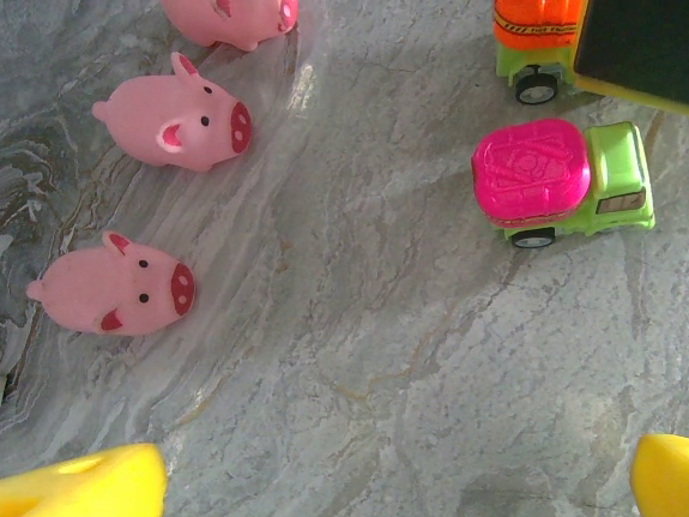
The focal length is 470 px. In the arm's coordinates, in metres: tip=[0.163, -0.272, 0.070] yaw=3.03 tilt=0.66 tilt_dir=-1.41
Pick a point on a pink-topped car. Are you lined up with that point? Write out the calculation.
Pink-topped car: pixel (550, 180)
Where the gripper would land if lowered vertically: (429, 432)
Offset right in the picture ≈ 0.036 m
Offset up in the picture ≈ 0.065 m
Picture right, in the arm's axes = (cos(yaw), sin(yaw)) = (cos(3.03), sin(3.03)) = (-0.994, 0.111)
Picture up, in the arm's axes = (-sin(yaw), cos(yaw)) = (-0.111, -0.994)
Move = offset right × picture right + offset up × picture up = 0.036 × (-0.994, 0.111) + 0.065 × (-0.111, -0.994) = (-0.043, -0.061) m
Target = tip + move = (0.163, -0.272) + (-0.043, -0.061) = (0.120, -0.333) m
Length of the move = √((-0.043)² + (-0.061)²) = 0.075 m
Lined up (within 0.02 m)? 0.075 ≥ 0.02, so no
